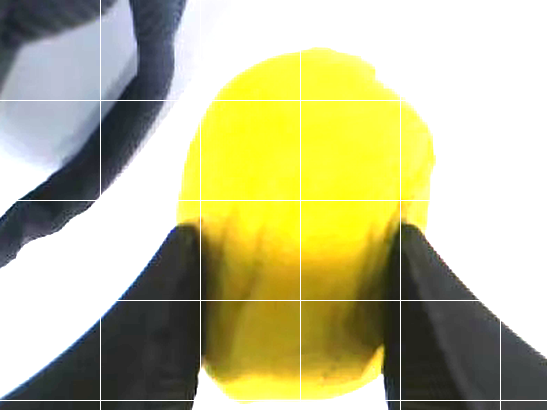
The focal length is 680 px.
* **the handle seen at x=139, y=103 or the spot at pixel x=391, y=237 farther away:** The handle seen at x=139, y=103.
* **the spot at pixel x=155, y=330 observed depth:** 3.5 in.
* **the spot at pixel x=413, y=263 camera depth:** 4.1 in.
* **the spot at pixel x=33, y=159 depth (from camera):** 9.6 in.
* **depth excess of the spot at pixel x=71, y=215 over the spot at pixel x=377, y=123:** 4.6 in.
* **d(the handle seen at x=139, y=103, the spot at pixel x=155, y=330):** 5.6 in.
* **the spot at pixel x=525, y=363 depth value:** 3.1 in.
